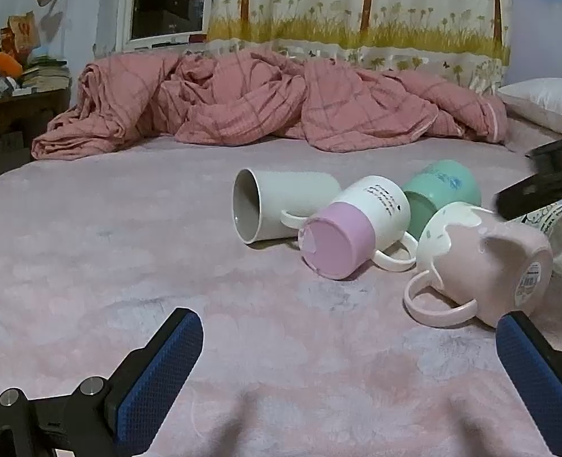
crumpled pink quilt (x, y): (x=264, y=105)
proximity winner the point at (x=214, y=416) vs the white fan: not found
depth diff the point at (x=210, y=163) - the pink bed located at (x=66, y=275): 438 mm
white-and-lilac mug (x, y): (x=349, y=224)
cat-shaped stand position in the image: not in view
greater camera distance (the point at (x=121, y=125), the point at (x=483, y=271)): the point at (x=121, y=125)
